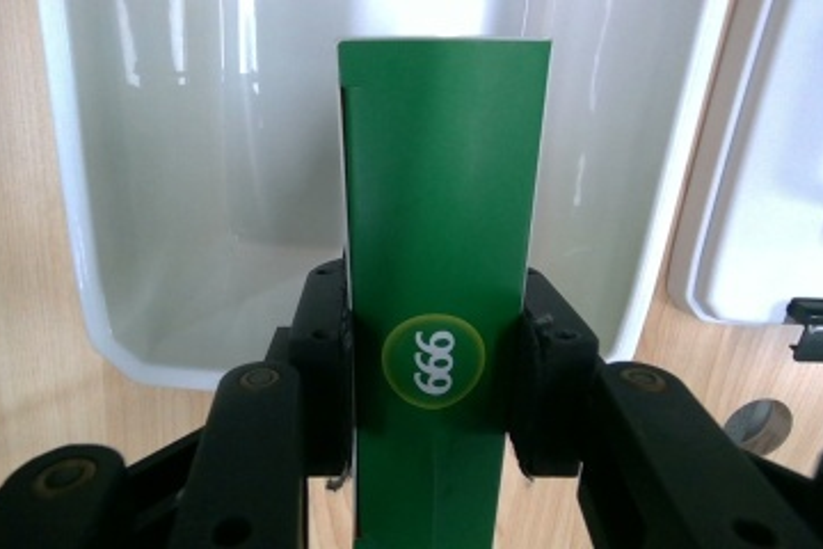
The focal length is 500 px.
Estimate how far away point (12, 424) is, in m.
0.307
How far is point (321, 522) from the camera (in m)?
0.344
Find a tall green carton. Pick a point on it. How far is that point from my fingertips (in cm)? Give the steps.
Where the fingertips would meet: at (420, 303), depth ≈ 11.2 cm
Tall green carton: at (440, 97), depth ≈ 7.4 cm
Ahead = object depth − fingertip depth = 7.4 − 11.2 = -3.8 cm
Right of the fingertips ≈ 0.0 cm
Down from the fingertips ≈ -3.3 cm
Total distance = √(ahead² + right² + down²) = √((-3.8)² + 0.0² + (-3.3)²) = 5.0 cm
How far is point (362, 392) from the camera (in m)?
0.090
